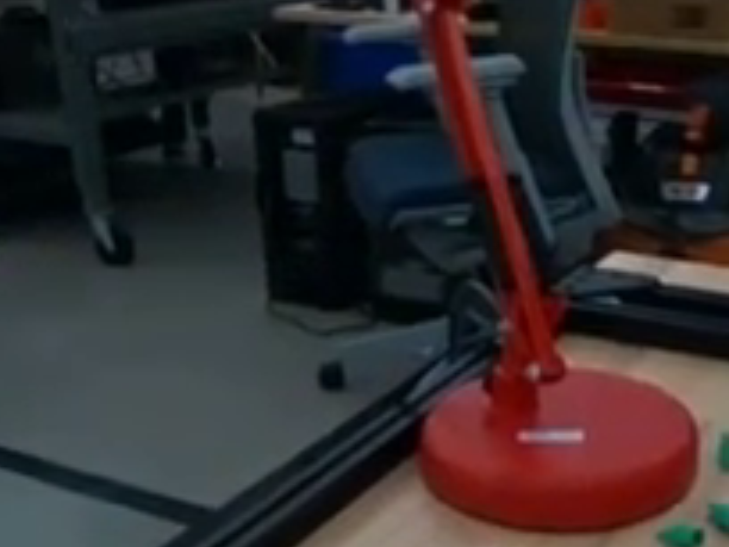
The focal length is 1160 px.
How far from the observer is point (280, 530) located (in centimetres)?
53.6

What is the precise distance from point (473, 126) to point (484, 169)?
2.6 cm

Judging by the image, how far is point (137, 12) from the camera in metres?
3.631

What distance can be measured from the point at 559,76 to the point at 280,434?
953mm

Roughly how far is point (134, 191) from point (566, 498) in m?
4.015

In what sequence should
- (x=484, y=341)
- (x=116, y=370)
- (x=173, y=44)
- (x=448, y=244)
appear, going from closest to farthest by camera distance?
(x=484, y=341)
(x=448, y=244)
(x=116, y=370)
(x=173, y=44)

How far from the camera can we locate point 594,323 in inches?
30.69

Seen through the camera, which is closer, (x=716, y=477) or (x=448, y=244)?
(x=716, y=477)

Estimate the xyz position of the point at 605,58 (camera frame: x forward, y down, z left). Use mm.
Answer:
(3007, -550, -627)

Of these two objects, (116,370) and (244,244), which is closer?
(116,370)

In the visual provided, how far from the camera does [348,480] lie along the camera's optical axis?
22.97 inches

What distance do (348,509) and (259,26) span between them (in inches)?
124.40

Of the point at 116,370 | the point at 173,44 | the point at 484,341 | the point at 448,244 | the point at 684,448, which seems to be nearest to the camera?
the point at 684,448

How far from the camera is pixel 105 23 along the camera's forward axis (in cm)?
355.7

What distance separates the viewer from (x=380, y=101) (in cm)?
288.5

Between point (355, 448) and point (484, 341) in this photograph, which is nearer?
point (355, 448)

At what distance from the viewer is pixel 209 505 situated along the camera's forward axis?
2.249m

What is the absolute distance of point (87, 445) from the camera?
98.85 inches

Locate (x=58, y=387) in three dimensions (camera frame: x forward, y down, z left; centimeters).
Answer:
(280.5, 27.2, 68.8)

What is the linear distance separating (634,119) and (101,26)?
5.274 ft

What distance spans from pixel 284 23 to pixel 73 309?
38.13 inches

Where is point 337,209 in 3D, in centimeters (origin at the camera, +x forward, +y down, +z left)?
(308.6, -15.9, 5.6)

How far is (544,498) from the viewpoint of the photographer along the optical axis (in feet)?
1.771
